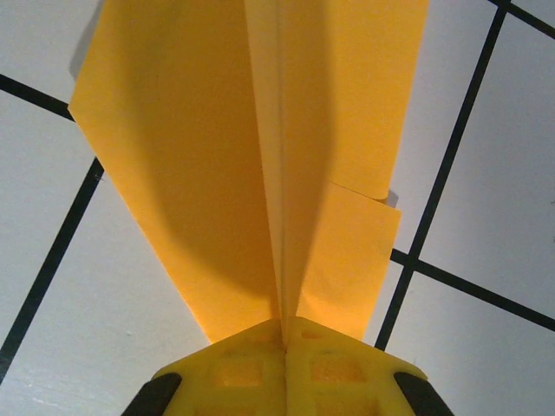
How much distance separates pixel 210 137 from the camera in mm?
100

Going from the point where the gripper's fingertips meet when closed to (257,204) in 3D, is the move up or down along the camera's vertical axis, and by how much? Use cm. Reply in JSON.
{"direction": "up", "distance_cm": 3.6}

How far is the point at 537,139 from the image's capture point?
123 mm

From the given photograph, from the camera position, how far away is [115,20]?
9.7cm

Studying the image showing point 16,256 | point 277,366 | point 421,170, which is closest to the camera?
point 277,366

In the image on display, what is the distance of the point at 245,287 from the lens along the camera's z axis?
0.100 m

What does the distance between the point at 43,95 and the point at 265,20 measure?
0.223 ft

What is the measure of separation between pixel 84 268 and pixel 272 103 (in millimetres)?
72

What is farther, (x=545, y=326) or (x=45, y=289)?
(x=545, y=326)

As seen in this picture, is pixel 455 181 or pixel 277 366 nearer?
pixel 277 366

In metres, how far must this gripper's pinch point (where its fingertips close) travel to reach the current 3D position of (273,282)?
0.016

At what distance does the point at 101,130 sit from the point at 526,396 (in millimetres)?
162

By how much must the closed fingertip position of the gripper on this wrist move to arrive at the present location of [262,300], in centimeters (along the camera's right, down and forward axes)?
(-0.6, -0.8, 0.8)

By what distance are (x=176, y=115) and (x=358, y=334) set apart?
0.086 metres

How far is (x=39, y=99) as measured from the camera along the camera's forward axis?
9.5cm

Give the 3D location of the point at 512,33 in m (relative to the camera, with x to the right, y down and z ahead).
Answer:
(0.086, -0.065, 0.123)

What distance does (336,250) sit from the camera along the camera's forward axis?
0.104 metres

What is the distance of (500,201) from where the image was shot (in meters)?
0.119

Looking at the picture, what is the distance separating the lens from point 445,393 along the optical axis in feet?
0.369

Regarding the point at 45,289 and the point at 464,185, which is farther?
the point at 464,185

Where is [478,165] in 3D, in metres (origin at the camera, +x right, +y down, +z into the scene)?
(0.070, -0.016, 0.118)

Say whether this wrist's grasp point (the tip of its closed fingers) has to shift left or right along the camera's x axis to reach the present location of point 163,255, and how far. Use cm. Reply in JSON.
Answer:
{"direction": "left", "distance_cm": 3.5}

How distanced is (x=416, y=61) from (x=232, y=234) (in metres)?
0.085

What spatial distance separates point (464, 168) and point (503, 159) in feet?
0.053

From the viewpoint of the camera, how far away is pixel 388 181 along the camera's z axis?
111mm

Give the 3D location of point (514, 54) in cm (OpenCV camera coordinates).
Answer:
(8.6, -5.7, 12.3)

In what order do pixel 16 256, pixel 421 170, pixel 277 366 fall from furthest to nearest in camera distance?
pixel 421 170
pixel 16 256
pixel 277 366
